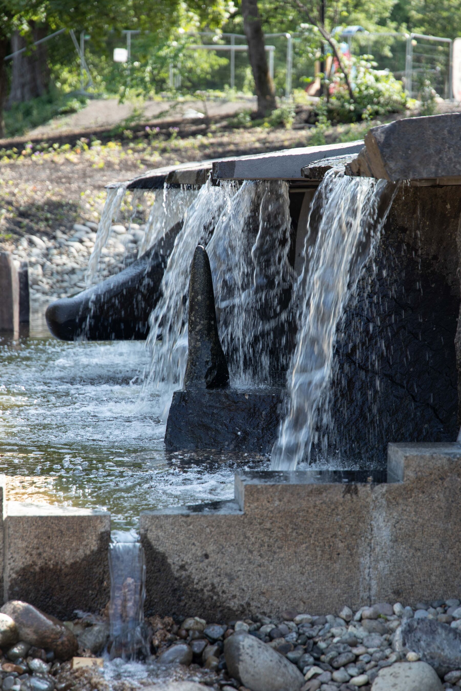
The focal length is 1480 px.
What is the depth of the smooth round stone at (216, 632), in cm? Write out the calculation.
Opposite edges: (203, 630), (226, 630)
Real size ≈ 9.0 cm
Size in the image = 226 - 203 = 23 px
Distance from the camera = focal length × real size / size in the image = 1480 × 9.0 / 23 = 579.1 cm
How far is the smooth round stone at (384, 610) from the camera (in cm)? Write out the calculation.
Opposite edges: (373, 606), (392, 606)
Real size ≈ 8.1 cm
Size in the image = 392 - 373 = 19 px
Distance from the camera = focal length × real size / size in the image = 1480 × 8.1 / 19 = 630.9 cm
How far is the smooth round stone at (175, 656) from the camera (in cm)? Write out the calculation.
Opposite edges: (158, 658), (192, 660)
Real size ≈ 12.9 cm
Size in the image = √((192 - 158)² + (660 - 658)²) = 34 px
Distance from the camera = focal length × real size / size in the image = 1480 × 12.9 / 34 = 561.5 cm
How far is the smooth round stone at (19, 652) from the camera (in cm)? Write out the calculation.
Opposite edges: (8, 659), (29, 644)
Real size ≈ 9.3 cm
Size in the image = √((29 - 8)² + (659 - 644)²) = 26 px
Distance from the camera = focal length × real size / size in the image = 1480 × 9.3 / 26 = 529.4 cm
